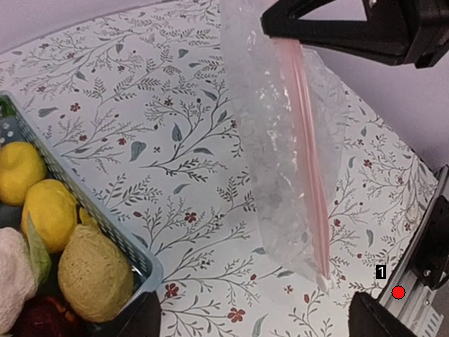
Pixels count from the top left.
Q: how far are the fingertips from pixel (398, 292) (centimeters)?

roughly 34.7 centimeters

